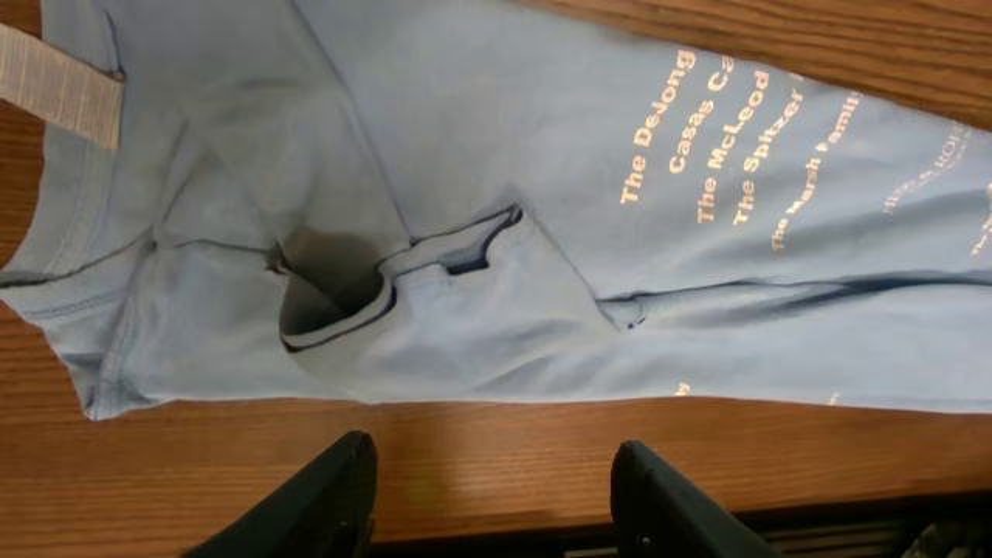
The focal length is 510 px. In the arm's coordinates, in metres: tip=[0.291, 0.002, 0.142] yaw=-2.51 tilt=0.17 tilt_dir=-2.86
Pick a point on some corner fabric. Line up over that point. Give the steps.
Corner fabric: at (453, 200)
Spot straight below the gripper: (444, 191)
Gap right in the image ≈ 0.004 m
Gap up in the image ≈ -0.005 m
Image right, in the arm's axes = (cos(yaw), sin(yaw)) = (cos(-2.51), sin(-2.51)) = (-0.807, -0.590)
Image up, in the arm's axes = (-sin(yaw), cos(yaw)) = (0.590, -0.807)
Move = gap right * image right + gap up * image up = 0.004 * (-0.807, -0.590) + (-0.005) * (0.590, -0.807) = (-0.006, 0.002) m
Goal = tip + move = (0.291, 0.002) + (-0.006, 0.002) = (0.285, 0.004) m
Length of the move = sqrt((-0.006)^2 + 0.002^2) = 0.006 m
Lined up already (within 0.02 m)? 0.006 < 0.02, so yes
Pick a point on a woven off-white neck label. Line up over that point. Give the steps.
Woven off-white neck label: at (53, 86)
Spot straight below the gripper: (444, 191)
Gap right in the image ≈ -0.141 m
Gap up in the image ≈ 0.046 m
Image right, in the arm's axes = (cos(yaw), sin(yaw)) = (cos(-2.51), sin(-2.51)) = (-0.807, -0.590)
Image up, in the arm's axes = (-sin(yaw), cos(yaw)) = (0.590, -0.807)
Move = gap right * image right + gap up * image up = -0.141 * (-0.807, -0.590) + 0.046 * (0.590, -0.807) = (0.141, 0.046) m
Goal = tip + move = (0.291, 0.002) + (0.141, 0.046) = (0.432, 0.048) m
Length of the move = sqrt(0.141^2 + 0.046^2) = 0.148 m
Lined up already (within 0.02 m)? 0.148 >= 0.02, so no
